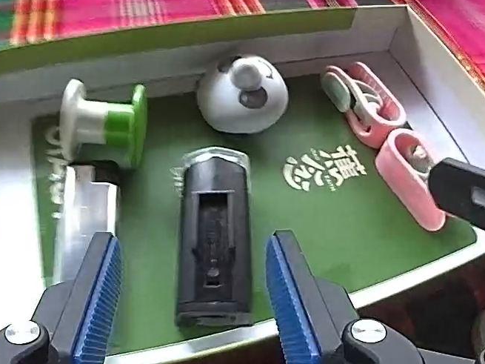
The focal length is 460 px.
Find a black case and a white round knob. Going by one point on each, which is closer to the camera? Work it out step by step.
Black case: at (214, 239), depth ≈ 15.1 cm
White round knob: at (241, 105), depth ≈ 20.1 cm
Compare the depths: 15.1 < 20.1
Closer to the camera: black case
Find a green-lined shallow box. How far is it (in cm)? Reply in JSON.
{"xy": [162, 35], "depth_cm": 21.2}
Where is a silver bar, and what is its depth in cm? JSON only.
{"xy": [84, 216], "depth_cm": 16.5}
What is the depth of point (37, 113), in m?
0.21
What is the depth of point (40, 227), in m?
0.17
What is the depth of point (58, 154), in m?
0.20
